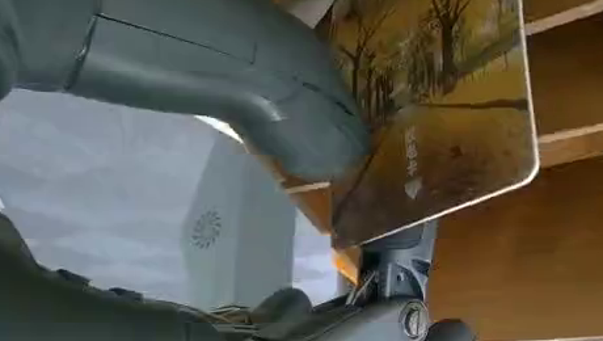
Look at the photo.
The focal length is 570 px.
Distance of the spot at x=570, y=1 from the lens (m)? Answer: 0.11
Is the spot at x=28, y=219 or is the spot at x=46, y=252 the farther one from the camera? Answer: spot at x=46, y=252
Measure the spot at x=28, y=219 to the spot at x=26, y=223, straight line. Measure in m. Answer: 0.07
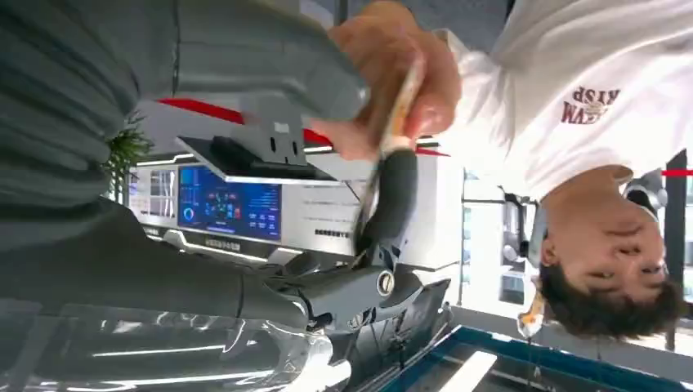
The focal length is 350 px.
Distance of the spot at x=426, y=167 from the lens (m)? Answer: 4.46
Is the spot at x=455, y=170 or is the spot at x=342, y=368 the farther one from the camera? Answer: spot at x=455, y=170
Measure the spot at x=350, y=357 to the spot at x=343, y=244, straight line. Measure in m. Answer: 2.79
